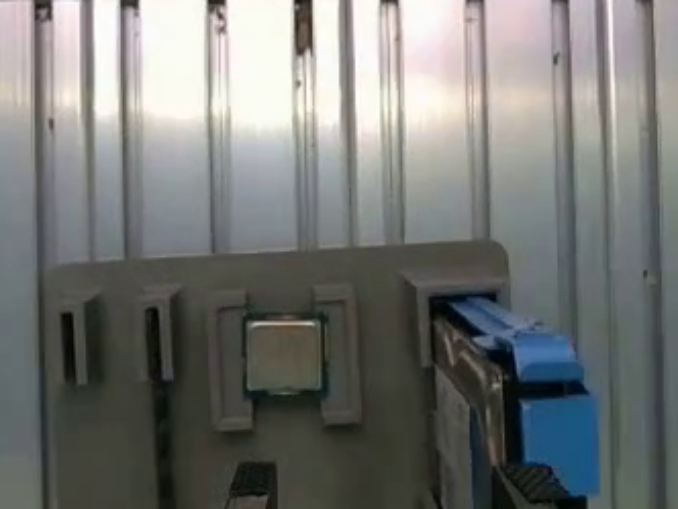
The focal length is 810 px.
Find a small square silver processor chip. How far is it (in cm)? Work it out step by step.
Pixel: (282, 344)
Endpoints: (283, 315), (283, 393)
Size in pixels = 393 − 315 = 78 px
Real size ≈ 3.3 cm
Distance from the camera = focal length × real size / size in pixels = 810 × 3.3 / 78 = 34.3 cm
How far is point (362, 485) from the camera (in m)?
0.360
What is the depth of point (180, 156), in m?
0.371
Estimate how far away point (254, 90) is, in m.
0.372
